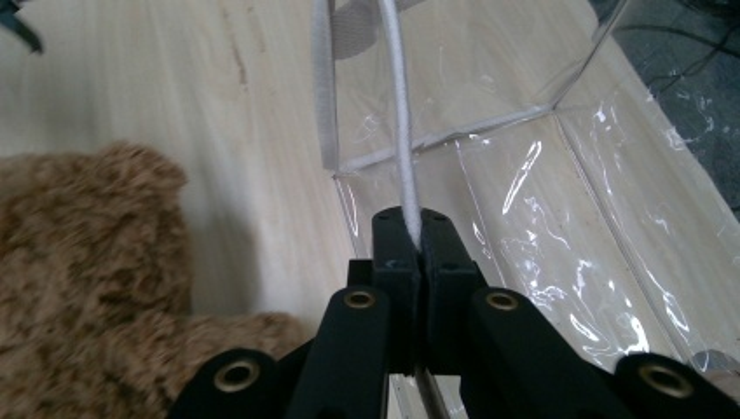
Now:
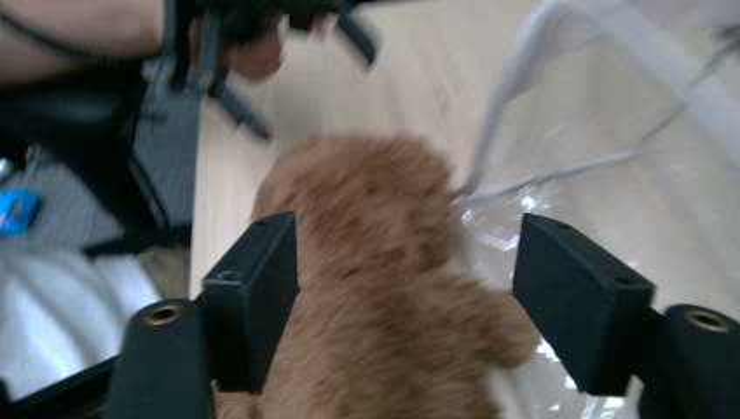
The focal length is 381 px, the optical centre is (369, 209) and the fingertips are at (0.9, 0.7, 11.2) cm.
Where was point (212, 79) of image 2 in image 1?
out of view
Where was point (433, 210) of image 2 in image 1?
[125, 249]
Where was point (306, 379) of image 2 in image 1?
out of view
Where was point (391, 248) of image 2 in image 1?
[47, 316]
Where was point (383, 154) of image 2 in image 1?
[64, 178]
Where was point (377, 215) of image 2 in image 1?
[18, 281]
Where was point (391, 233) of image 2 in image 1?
[46, 298]
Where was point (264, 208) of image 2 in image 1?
out of view
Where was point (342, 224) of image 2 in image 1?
out of view
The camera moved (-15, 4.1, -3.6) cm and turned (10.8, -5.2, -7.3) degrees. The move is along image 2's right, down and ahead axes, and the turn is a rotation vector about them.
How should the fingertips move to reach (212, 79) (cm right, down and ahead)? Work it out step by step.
Match in image 1: out of view, so can't triangulate
Depth ≈ 22.1 cm
Right of the camera = (x − centre x) × depth ÷ focal length = (212 − 369) × 22.1 ÷ 381 = -9.1 cm
Down from the camera = (y − centre y) × depth ÷ focal length = (79 − 209) × 22.1 ÷ 381 = -7.5 cm
From the fingertips = (right, down, depth) − fingertips = (-9.1, -7.5, 22.1) − (0.9, 0.7, 11.2) = (-10.0, -8.2, 10.9) cm
Between the fingers? no
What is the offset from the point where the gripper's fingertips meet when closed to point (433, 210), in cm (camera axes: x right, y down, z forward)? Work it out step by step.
Match in image 1: (125, 249)
Lens distortion: small
Without the rotation = (125, 249) rotated by (-10.8, 5.2, 7.3) degrees = (157, 291)
Parallax in x = 157 − 433 = -276 px
Pixels from centre = 157 − 369 = -212 px
Depth = (focal length × move right − pixels from centre × move ahead) ÷ parallax = (381 × (-15) − (-212) × (-3.6)) ÷ (-276) = (-5715 − 763.2) ÷ (-276) = -6478.2 ÷ (-276) = 23.5 cm
Right of the camera = (x − centre x) × depth ÷ focal length = (433 − 369) × 23.5 ÷ 381 = 3.9 cm
Down from the camera = (y − centre y) × depth ÷ focal length = (210 − 209) × 23.5 ÷ 381 = 0.1 cm
From the fingertips = (right, down, depth) − fingertips = (3.9, 0.1, 23.5) − (0.9, 0.7, 11.2) = (3.0, -0.6, 12.3) cm
Between the fingers? no
